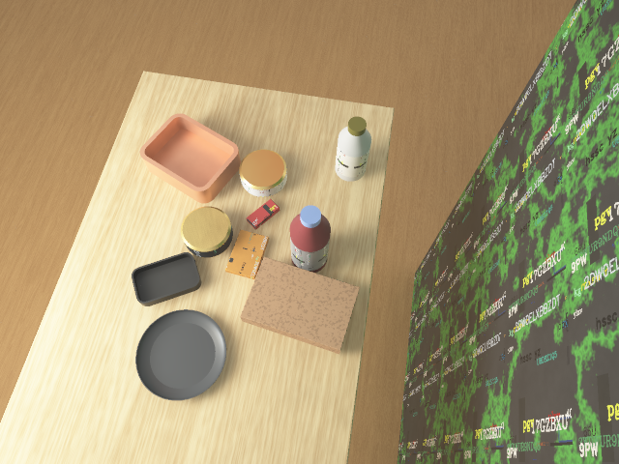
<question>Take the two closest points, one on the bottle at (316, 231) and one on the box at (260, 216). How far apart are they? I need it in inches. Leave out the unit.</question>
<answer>2.7</answer>
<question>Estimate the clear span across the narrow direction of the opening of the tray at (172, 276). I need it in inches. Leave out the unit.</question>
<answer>2.3</answer>
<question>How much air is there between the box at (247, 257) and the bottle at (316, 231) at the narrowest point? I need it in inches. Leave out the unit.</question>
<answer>1.8</answer>
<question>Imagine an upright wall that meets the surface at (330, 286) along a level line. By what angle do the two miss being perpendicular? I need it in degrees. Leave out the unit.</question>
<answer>0</answer>
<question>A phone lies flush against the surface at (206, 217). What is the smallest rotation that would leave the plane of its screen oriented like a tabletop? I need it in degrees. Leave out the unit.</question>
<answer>0</answer>
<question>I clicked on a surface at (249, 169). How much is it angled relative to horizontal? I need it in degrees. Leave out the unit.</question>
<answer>0</answer>
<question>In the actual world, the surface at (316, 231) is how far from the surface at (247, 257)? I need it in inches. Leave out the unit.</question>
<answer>6.7</answer>
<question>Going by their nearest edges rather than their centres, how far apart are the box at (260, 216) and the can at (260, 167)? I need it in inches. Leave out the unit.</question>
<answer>0.4</answer>
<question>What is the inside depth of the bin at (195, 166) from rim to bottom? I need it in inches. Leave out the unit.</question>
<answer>1.4</answer>
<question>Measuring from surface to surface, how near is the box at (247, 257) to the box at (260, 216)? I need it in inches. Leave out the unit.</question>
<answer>0.4</answer>
